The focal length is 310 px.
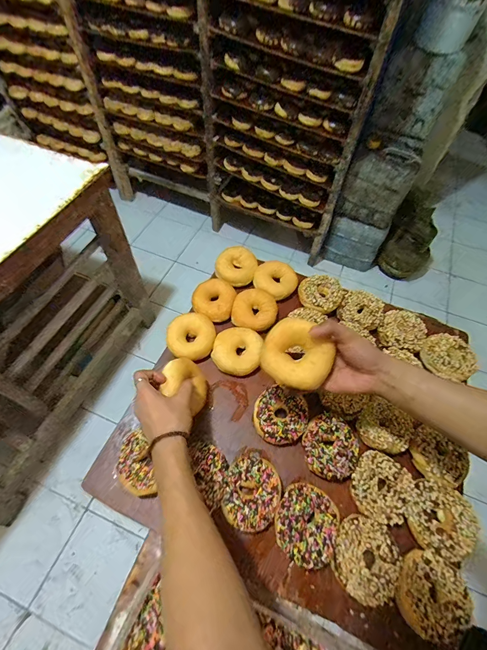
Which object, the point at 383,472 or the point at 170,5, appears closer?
the point at 383,472

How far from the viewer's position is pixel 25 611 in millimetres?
1050

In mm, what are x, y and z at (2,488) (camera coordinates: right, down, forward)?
(-853, 576, 1105)

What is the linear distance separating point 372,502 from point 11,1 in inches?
101.03

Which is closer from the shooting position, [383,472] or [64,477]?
[383,472]

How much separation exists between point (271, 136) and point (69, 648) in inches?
79.45

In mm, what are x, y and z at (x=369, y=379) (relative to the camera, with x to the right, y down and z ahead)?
(175, 76, 433)

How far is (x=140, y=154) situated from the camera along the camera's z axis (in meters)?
1.814

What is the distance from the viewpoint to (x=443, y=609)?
410 mm

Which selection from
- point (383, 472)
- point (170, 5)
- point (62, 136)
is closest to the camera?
point (383, 472)

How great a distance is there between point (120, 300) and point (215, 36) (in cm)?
110.4

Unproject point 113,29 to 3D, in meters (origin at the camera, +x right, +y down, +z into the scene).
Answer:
(-0.575, -1.308, 1.386)

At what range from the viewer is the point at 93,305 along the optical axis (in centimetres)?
128.7

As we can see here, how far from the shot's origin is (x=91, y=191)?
3.256 ft

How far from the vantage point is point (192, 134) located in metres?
1.567

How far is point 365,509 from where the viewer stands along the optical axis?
0.471m

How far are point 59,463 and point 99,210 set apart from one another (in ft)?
3.190

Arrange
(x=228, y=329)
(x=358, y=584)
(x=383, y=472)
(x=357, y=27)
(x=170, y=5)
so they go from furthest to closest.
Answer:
(x=170, y=5) > (x=357, y=27) > (x=228, y=329) > (x=383, y=472) > (x=358, y=584)

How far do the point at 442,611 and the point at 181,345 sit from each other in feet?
1.775

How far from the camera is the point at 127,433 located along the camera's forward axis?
1.790 ft

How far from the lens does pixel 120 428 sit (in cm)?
54.5

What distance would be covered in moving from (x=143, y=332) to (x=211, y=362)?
1.033 meters

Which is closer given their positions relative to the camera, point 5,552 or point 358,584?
point 358,584
